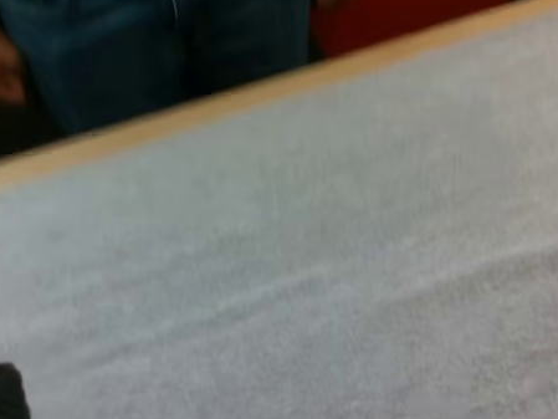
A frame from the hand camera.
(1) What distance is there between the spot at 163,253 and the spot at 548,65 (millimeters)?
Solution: Straight line: 425 millimeters.
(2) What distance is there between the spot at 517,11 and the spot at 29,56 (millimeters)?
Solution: Straight line: 540 millimeters.
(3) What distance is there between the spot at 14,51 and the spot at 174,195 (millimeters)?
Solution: Straight line: 280 millimeters.
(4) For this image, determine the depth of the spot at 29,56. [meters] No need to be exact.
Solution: About 0.82 meters from the camera.
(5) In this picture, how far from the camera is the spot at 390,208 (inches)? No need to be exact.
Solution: Roughly 25 inches from the viewpoint.
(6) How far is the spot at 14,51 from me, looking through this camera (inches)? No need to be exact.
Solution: Roughly 32 inches from the viewpoint.
